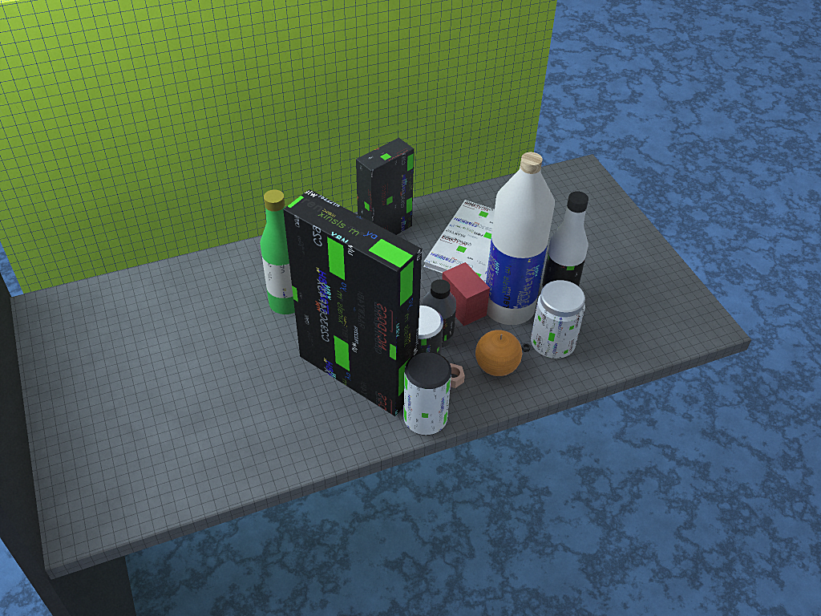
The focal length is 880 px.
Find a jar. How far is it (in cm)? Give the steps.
Location: (558, 319)
Endpoints: (550, 357), (565, 281)
Apparent size = √((565 − 550)² + (357 − 281)²) = 77 px
Real size ≈ 12.6 cm
Depth = focal length × real size / apparent size = 880 × 12.6 / 77 = 144.0 cm
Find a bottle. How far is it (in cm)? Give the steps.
Location: (568, 244)
Endpoints: (550, 240), (587, 247)
Apparent size = √((587 − 550)² + (247 − 240)²) = 38 px
Real size ≈ 5.8 cm
Depth = focal length × real size / apparent size = 880 × 5.8 / 38 = 134.3 cm
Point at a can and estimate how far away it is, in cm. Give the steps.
Location: (426, 393)
Endpoints: (404, 392), (449, 394)
Apparent size = √((449 − 404)² + (394 − 392)²) = 45 px
Real size ≈ 6.4 cm
Depth = focal length × real size / apparent size = 880 × 6.4 / 45 = 125.2 cm
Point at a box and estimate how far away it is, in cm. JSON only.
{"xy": [386, 186], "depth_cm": 149.8}
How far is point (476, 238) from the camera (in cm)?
158.0
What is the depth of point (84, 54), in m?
1.482
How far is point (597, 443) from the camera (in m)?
2.304
